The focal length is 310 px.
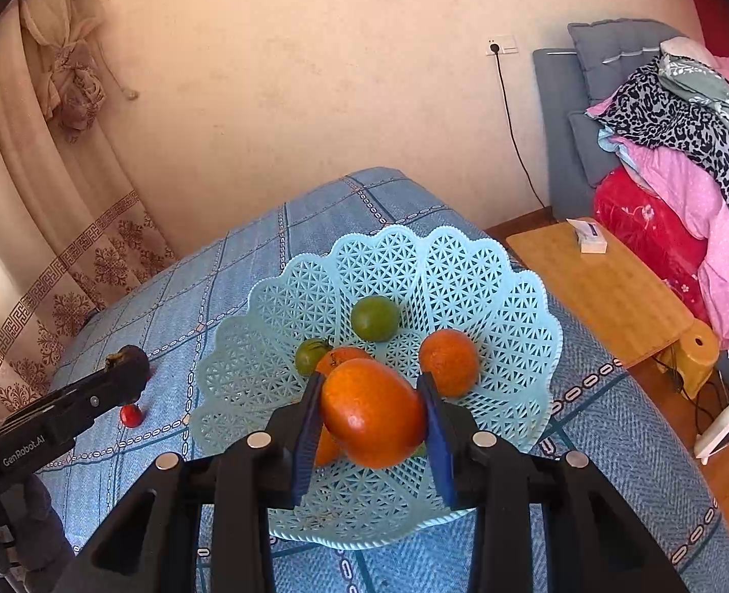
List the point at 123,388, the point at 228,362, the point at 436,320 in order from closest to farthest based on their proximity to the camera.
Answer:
the point at 123,388
the point at 228,362
the point at 436,320

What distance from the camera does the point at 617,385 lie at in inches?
5.48

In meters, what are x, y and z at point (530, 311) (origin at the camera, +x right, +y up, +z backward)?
(0.089, -0.008, -0.151)

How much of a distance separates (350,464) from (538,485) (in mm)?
121

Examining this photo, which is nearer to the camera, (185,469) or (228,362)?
(185,469)

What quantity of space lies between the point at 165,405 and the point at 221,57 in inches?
43.29

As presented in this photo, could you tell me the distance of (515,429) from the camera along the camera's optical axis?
0.11 m

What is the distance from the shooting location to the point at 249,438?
0.07 m

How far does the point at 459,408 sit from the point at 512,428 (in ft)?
0.15

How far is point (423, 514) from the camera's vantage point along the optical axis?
98mm

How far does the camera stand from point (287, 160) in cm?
104.2

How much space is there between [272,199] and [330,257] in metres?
0.98

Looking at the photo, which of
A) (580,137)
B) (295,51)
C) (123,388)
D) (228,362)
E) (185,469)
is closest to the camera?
(185,469)

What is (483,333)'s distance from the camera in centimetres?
18.7

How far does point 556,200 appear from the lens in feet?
4.19

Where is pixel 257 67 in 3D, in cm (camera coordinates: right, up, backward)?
(-37.0, 78.7, -81.6)

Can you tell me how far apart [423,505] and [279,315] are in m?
0.17

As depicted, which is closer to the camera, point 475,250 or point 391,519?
point 391,519

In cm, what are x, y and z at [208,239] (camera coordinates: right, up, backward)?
(-63.1, 23.3, -114.5)

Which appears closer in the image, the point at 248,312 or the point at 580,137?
the point at 248,312

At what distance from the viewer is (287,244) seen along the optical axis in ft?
1.30

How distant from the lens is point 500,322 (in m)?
0.18

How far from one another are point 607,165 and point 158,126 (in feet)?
5.67
